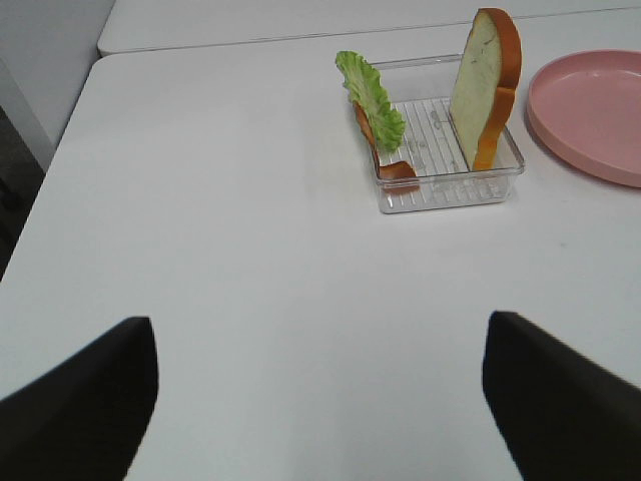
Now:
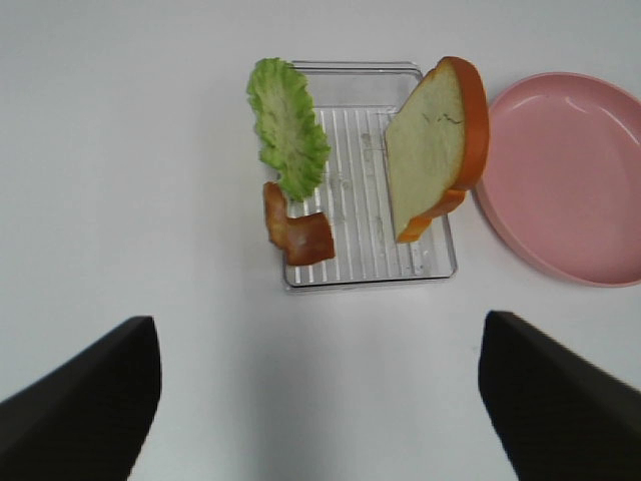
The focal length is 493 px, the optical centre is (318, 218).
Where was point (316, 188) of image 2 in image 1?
[398, 148]
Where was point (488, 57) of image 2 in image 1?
[529, 58]
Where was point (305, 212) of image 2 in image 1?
[391, 162]
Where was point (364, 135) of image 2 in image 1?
[432, 113]
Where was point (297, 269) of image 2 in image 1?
[390, 198]
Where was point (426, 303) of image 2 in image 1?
[507, 214]
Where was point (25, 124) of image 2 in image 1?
[183, 133]
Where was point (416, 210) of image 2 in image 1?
[480, 131]
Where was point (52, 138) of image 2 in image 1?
[201, 139]
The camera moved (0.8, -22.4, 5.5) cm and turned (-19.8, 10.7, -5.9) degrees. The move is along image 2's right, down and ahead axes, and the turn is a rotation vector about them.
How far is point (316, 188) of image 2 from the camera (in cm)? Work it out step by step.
Same point in image 1: (398, 148)
Lens distortion: small
Corrected for the turn = (398, 148) rotated by (19.8, -10.7, 5.9) degrees = (325, -35)
Parallax in y = -35 - 188 = -223 px
Pixels from centre = -35 - 218 = -253 px
Depth = (focal length * move down - pixels from centre * move ahead) / parallax = (493 * (-22.4) - (-253) * 5.5) / (-223) = (-11043.2 - (-1391.5)) / (-223) = -9651.7 / (-223) = 43.3 cm
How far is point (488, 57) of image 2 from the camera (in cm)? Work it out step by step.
Same point in image 1: (529, 58)
Lens distortion: small
Corrected for the turn = (529, 58) rotated by (19.8, -10.7, 5.9) degrees = (480, -121)
Parallax in y = -121 - 57 = -178 px
Pixels from centre = -121 - 218 = -339 px
Depth = (focal length * move down - pixels from centre * move ahead) / parallax = (493 * (-22.4) - (-339) * 5.5) / (-178) = (-11043.2 - (-1864.5)) / (-178) = -9178.7 / (-178) = 51.6 cm
